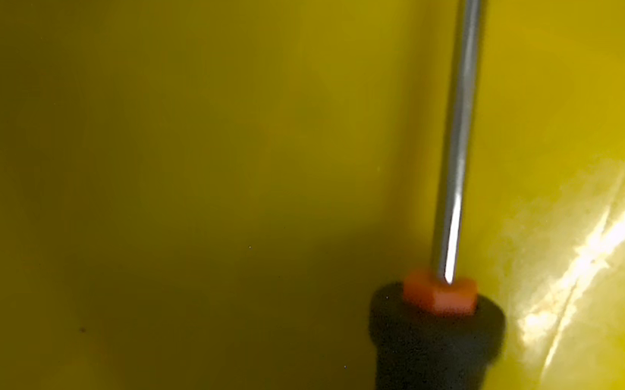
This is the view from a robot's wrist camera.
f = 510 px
1. When you look at this picture and think about how far things are from the camera, which would you say is nearer, the screwdriver near (x=429, y=382) or point (x=300, y=78)? Reply in plain English.
I'd say the screwdriver near (x=429, y=382).
2. Range to point (x=287, y=372)? [mm] Reply in plain English.
Approximately 116 mm.
3. For this image, determine the depth of point (x=580, y=249). [mm] Reply in plain English.
Depth: 99 mm.
4. i need the depth for point (x=228, y=170)
[mm] Reply in plain English.
That's 111 mm.
5. What's the distance from my viewpoint to point (x=343, y=126)? [mm] Reply in plain English.
Its depth is about 105 mm.
